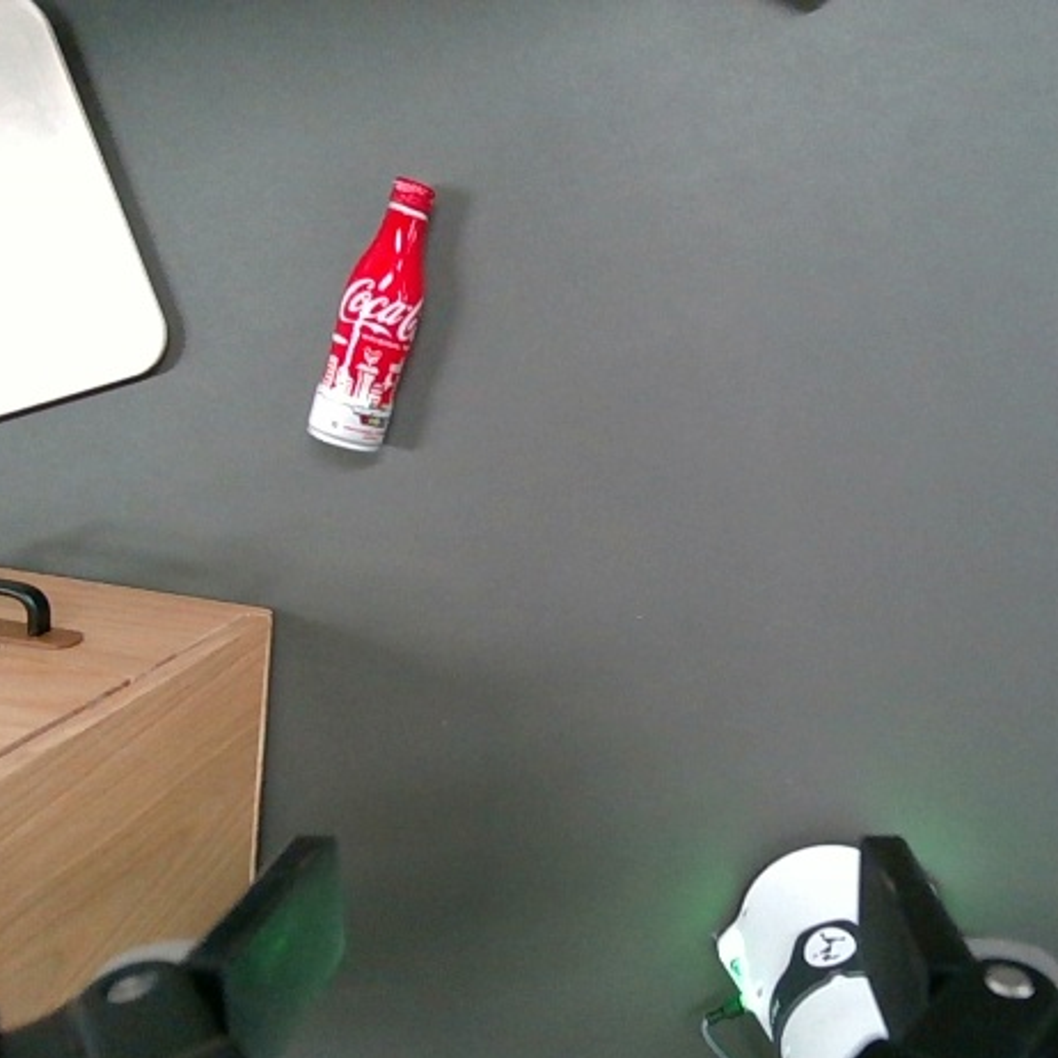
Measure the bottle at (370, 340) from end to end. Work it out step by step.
True span ≈ 18.5 cm
Edges: (342, 444), (415, 182)
Apparent span = √((415 - 342)² + (444 - 182)²) = 272 px
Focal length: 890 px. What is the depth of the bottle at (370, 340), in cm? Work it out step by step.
Depth = focal length · true span / apparent span = 890 · 18.5 / 272 = 60.5 cm
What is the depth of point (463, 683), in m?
0.695
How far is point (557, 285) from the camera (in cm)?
63.6
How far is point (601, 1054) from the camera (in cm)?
76.1
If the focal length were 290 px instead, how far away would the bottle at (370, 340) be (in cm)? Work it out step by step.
Depth = focal length · true span / apparent span = 290 · 18.5 / 272 = 19.7 cm
